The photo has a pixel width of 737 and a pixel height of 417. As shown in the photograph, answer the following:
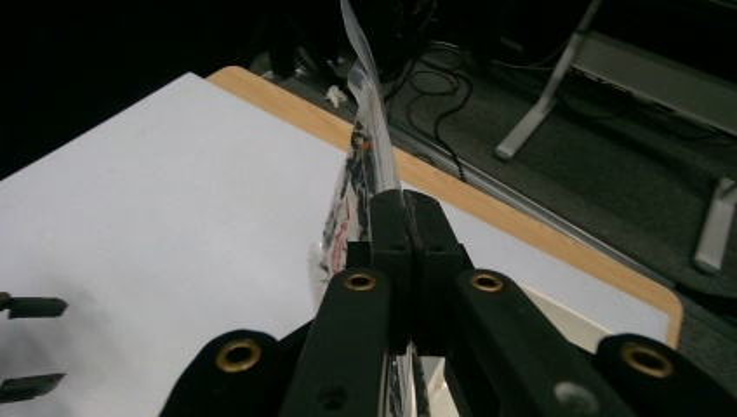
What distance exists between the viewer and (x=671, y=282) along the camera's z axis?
3.789ft

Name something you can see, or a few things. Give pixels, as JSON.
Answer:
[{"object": "bag", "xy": [360, 165]}]

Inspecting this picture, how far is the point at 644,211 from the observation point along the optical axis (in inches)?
52.00

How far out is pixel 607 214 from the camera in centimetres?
130.6

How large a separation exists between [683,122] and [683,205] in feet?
1.69

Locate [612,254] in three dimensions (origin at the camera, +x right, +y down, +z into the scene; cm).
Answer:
(78.9, 15.0, 120.9)

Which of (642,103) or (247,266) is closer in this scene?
(247,266)

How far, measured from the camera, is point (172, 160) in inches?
20.92

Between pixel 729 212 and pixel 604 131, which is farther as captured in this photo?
pixel 604 131

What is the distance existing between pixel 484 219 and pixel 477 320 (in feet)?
1.54

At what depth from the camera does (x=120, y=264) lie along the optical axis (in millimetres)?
434

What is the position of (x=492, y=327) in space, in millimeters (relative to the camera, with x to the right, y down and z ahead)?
(20, 19, 61)

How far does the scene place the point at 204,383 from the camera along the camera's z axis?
0.05 metres

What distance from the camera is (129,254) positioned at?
44.2 cm

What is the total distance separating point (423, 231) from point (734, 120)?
165.8cm

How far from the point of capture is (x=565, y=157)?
4.794 ft

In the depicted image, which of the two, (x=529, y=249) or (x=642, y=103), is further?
(x=642, y=103)

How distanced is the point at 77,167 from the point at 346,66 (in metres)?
1.38
